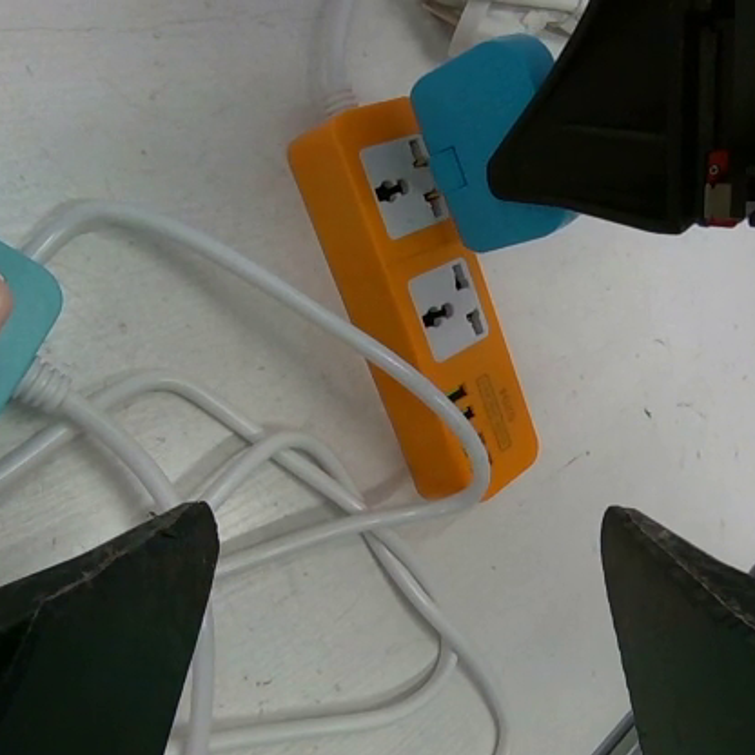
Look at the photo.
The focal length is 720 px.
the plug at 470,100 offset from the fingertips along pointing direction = 6 in
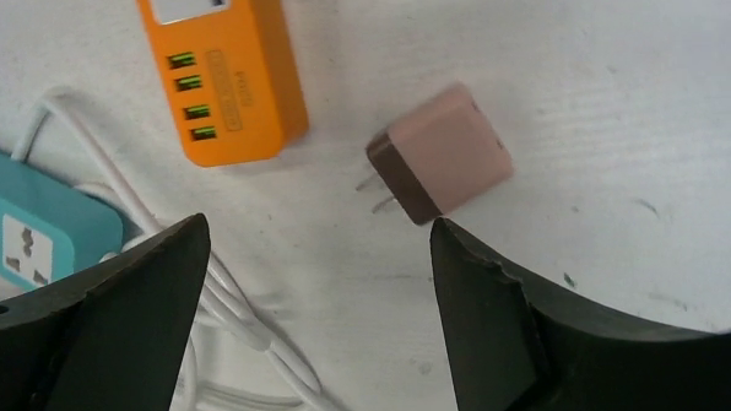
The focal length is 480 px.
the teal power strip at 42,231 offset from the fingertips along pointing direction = 2 in
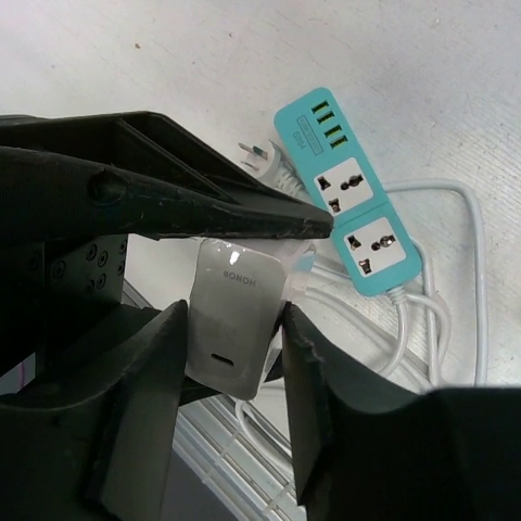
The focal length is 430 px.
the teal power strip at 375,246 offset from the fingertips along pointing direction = 5 in
